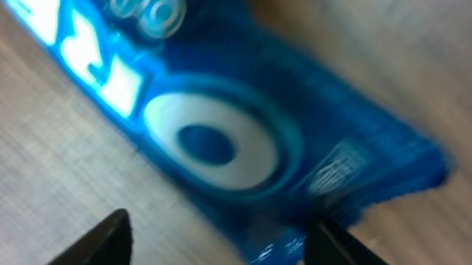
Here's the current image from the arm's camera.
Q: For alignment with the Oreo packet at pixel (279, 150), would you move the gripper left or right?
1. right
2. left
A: 1
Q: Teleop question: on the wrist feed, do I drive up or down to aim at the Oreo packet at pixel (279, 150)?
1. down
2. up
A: 2
